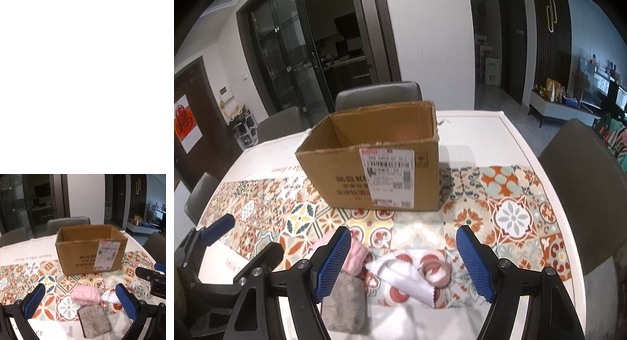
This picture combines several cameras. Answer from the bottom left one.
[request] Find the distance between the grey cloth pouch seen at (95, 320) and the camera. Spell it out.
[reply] one hundred eighty-seven millimetres
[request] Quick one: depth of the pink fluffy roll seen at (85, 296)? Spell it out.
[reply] two hundred seventeen millimetres
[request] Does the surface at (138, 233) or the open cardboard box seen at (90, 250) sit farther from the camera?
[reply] the surface at (138, 233)
